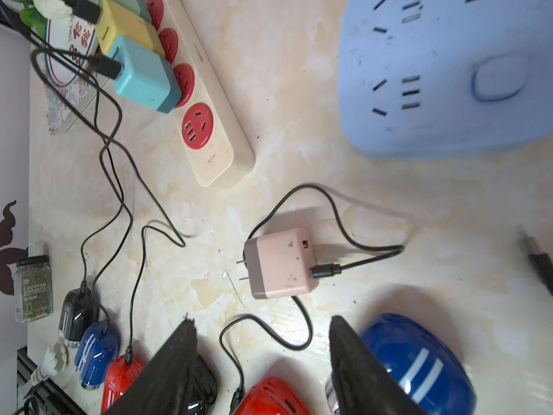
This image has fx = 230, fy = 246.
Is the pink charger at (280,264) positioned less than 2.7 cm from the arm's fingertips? no
